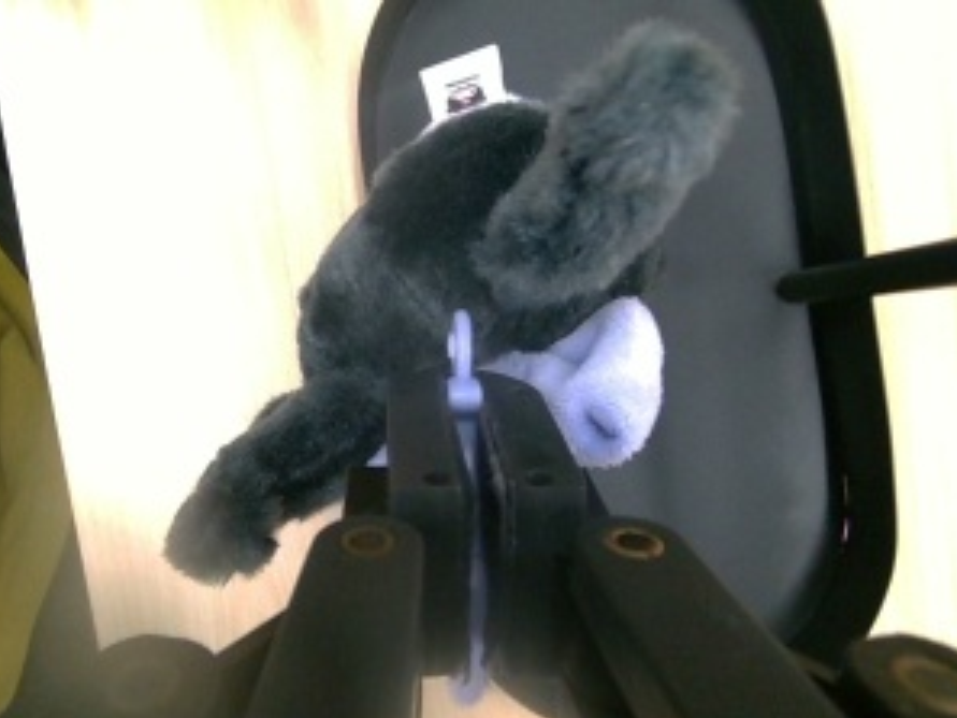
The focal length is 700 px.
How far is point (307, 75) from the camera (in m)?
0.27
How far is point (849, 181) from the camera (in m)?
0.22
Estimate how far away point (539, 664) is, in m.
0.08
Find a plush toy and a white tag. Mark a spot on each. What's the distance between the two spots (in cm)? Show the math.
Plush toy: pixel (517, 210), depth ≈ 9.8 cm
White tag: pixel (465, 85), depth ≈ 25.8 cm
Offset across the image ≈ 8.8 cm
Depth offset = 25.8 − 9.8 = 16.0 cm
Straight-line distance = √(offset across the image² + depth offset²) = √(8.8² + 16.0²) = 18.3 cm
